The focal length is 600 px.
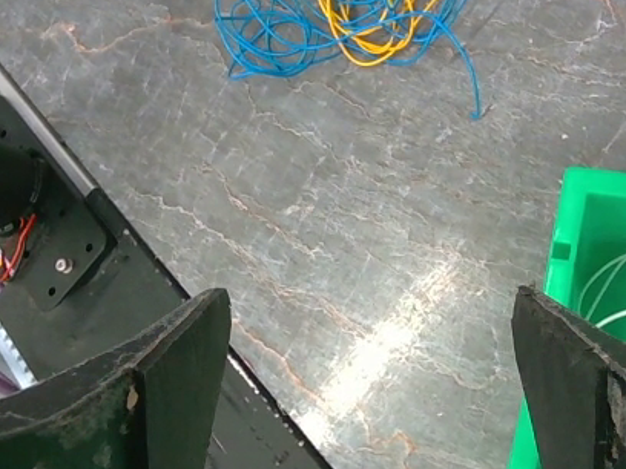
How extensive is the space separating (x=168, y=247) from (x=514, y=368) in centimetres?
23.4

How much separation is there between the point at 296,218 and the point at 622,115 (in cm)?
19.3

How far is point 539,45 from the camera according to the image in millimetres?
329

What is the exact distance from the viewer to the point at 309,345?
34.7cm

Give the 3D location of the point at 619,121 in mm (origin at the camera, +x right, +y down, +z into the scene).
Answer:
(162, -60, 301)

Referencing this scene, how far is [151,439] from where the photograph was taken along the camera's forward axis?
102mm

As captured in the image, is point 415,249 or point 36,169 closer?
point 415,249

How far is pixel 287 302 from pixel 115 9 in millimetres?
285

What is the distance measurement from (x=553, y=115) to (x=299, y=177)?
154mm

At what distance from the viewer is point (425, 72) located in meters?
0.356

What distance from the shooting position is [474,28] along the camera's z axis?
34.9 cm

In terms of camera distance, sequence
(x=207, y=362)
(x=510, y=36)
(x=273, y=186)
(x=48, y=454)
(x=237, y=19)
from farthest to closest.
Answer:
(x=237, y=19)
(x=273, y=186)
(x=510, y=36)
(x=207, y=362)
(x=48, y=454)

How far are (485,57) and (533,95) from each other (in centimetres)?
3.8

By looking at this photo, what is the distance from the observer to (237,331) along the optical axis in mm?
370

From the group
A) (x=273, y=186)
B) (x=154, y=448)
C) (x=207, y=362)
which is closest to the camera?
(x=154, y=448)

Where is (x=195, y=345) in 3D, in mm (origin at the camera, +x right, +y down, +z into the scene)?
(-24, 23, 127)

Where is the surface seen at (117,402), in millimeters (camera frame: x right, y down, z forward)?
(-28, 24, 90)

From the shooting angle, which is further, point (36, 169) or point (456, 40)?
point (36, 169)

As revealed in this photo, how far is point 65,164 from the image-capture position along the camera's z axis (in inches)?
18.21

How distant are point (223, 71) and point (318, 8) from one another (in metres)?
0.079

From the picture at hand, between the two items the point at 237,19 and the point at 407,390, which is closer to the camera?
the point at 407,390

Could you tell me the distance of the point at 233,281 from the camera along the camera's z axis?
37.9 cm

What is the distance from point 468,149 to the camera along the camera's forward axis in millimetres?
333
